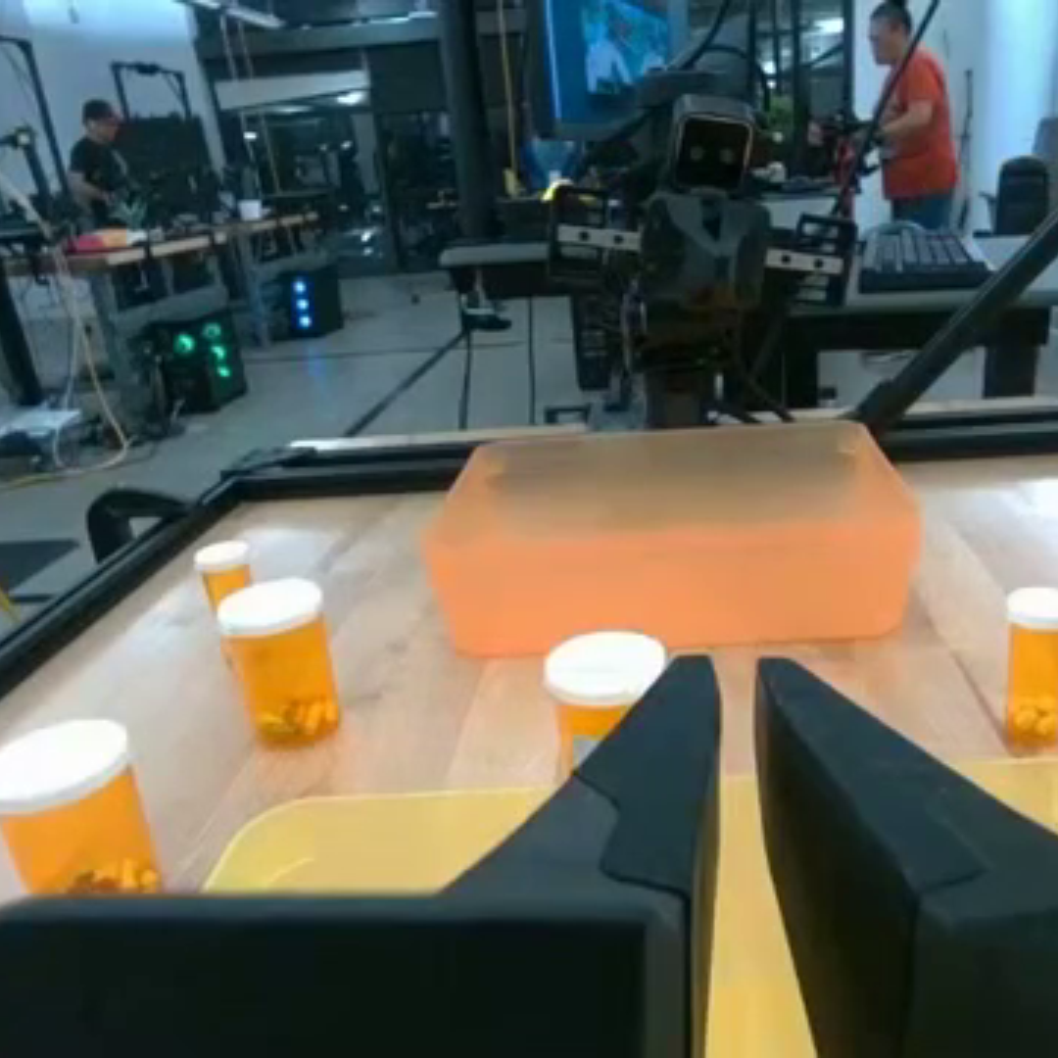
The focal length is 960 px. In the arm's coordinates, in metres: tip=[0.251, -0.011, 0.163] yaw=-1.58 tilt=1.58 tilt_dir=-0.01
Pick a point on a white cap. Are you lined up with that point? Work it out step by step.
White cap: at (60, 762)
Where the gripper would land if lowered vertically: below the image
Gap right in the image ≈ -0.213 m
Gap up in the image ≈ 0.167 m
Image right, in the arm's axes = (cos(yaw), sin(yaw)) = (cos(-1.58), sin(-1.58)) = (-0.009, -1.000)
Image up, in the arm's axes = (-sin(yaw), cos(yaw)) = (1.000, -0.009)
Move = gap right × image right + gap up × image up = -0.213 × (-0.009, -1.000) + 0.167 × (1.000, -0.009) = (0.169, 0.211) m
Goal = tip + move = (0.251, -0.011) + (0.169, 0.211) = (0.420, 0.200) m
Distance to move = √(0.169² + 0.211²) = 0.270 m
Lined up (within 0.02 m)? 0.270 ≥ 0.02, so no
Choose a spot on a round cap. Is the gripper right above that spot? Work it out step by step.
Round cap: at (606, 665)
Where the gripper would land if lowered vertically: below the image
Gap right in the image ≈ -0.035 m
Gap up in the image ≈ 0.211 m
Image right, in the arm's axes = (cos(yaw), sin(yaw)) = (cos(-1.58), sin(-1.58)) = (-0.009, -1.000)
Image up, in the arm's axes = (-sin(yaw), cos(yaw)) = (1.000, -0.009)
Move = gap right × image right + gap up × image up = -0.035 × (-0.009, -1.000) + 0.211 × (1.000, -0.009) = (0.211, 0.033) m
Goal = tip + move = (0.251, -0.011) + (0.211, 0.033) = (0.462, 0.022) m
Distance to move = √(0.211² + 0.033²) = 0.214 m
Lined up (within 0.02 m)? 0.214 ≥ 0.02, so no
